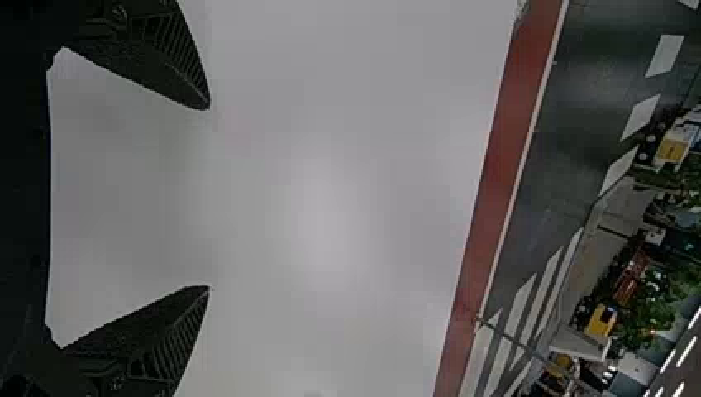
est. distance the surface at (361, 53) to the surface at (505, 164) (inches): 104
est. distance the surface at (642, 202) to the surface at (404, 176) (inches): 416
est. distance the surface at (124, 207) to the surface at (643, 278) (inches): 432
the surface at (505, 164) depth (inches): 104
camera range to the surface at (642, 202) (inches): 331
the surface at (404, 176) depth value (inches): 15
